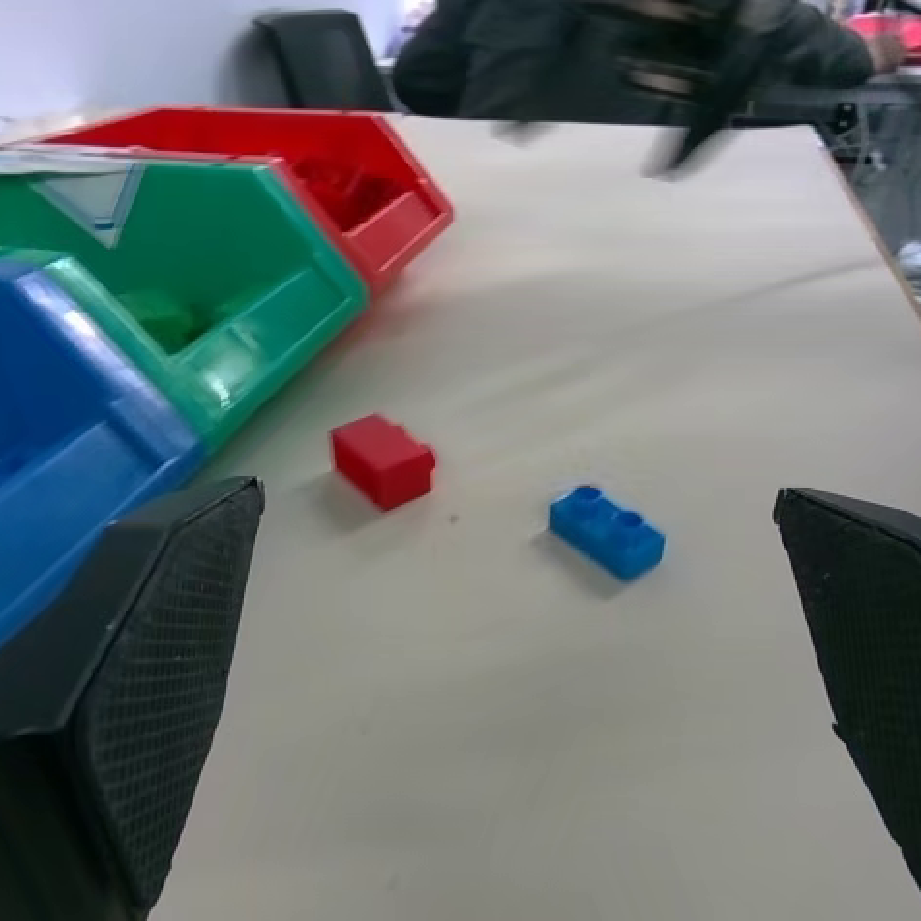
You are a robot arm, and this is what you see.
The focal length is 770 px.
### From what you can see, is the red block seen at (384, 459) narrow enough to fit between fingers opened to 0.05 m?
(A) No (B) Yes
(B) Yes

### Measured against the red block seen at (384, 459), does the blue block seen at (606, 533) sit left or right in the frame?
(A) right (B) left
(A) right

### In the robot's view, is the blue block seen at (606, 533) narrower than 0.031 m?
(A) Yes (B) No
(A) Yes

